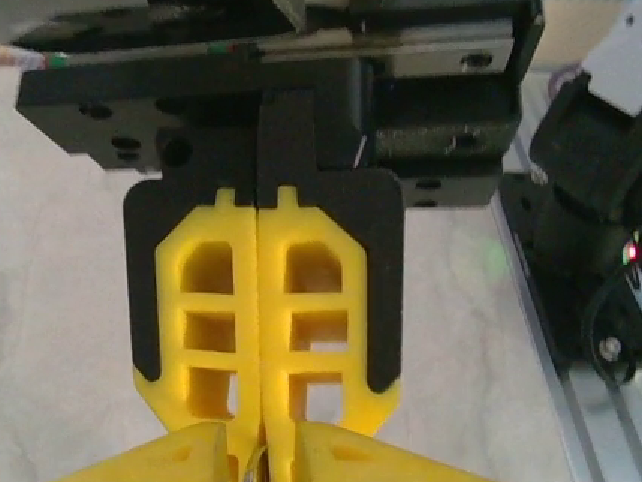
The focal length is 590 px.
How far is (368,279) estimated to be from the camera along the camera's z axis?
10.4cm

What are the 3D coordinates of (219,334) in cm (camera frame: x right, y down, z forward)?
(-2.0, 1.8, 11.5)

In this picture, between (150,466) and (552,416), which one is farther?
(552,416)

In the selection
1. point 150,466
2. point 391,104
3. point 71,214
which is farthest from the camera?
point 71,214

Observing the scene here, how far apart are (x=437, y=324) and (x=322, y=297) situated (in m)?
0.339

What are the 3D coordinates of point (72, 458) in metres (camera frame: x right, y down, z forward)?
(-0.148, 0.130, 0.338)

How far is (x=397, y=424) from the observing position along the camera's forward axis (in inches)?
14.66

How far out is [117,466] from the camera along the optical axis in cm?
7.3

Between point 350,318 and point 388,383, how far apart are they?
0.013m

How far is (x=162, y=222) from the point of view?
0.354ft

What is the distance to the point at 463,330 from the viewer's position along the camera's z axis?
428mm

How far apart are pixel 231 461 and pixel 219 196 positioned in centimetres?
4.9

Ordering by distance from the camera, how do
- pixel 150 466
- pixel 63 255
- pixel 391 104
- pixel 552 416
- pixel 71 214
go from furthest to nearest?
1. pixel 71 214
2. pixel 63 255
3. pixel 552 416
4. pixel 391 104
5. pixel 150 466

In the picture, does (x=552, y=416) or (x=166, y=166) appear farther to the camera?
(x=552, y=416)

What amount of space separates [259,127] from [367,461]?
5.9 cm

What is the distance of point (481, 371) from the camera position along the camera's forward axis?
0.405 meters

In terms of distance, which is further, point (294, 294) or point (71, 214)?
point (71, 214)

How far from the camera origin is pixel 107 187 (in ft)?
1.672

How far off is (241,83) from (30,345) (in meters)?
0.354

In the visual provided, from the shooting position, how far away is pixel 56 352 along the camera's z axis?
1.271 feet

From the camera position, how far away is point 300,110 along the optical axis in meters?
0.104

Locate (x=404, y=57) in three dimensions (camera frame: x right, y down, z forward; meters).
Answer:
(0.016, -0.035, 0.113)
